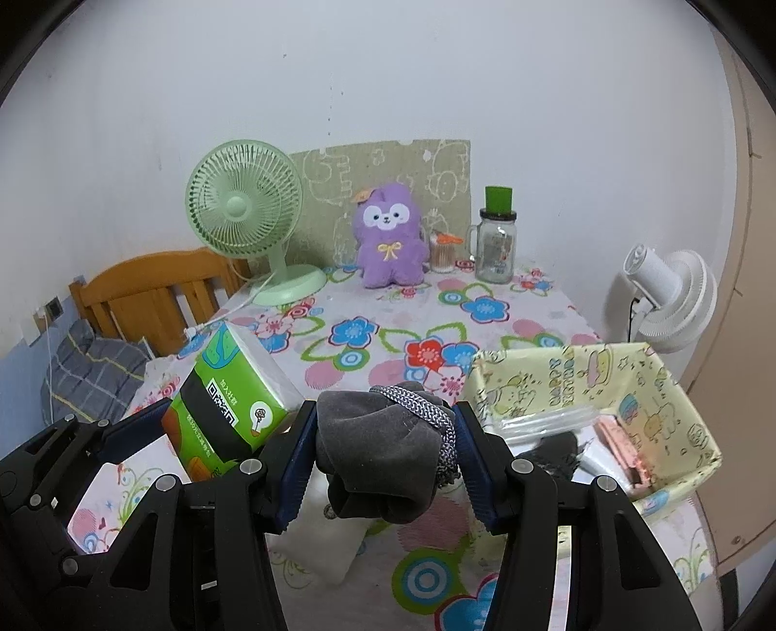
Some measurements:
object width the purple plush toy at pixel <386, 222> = 12.7 centimeters
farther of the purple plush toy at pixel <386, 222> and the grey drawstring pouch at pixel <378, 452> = the purple plush toy
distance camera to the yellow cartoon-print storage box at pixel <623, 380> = 23.1 centimeters
